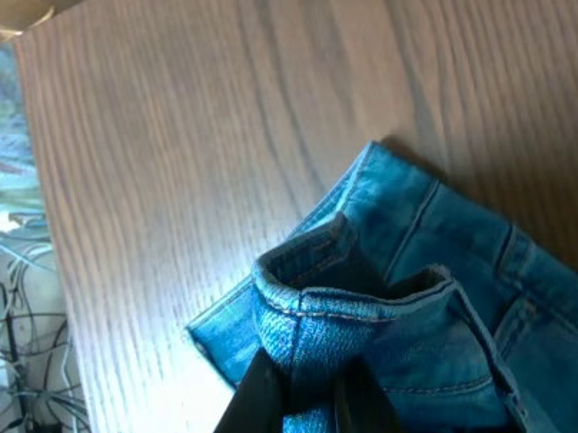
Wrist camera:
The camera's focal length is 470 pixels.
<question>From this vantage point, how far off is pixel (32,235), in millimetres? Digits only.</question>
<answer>1197</answer>
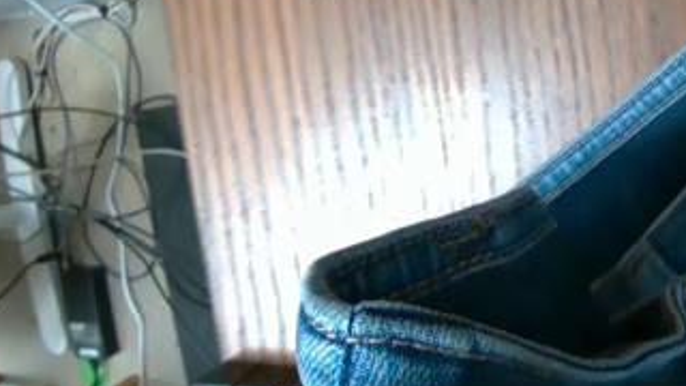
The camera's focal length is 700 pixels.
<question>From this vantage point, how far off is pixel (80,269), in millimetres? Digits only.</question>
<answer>1556</answer>
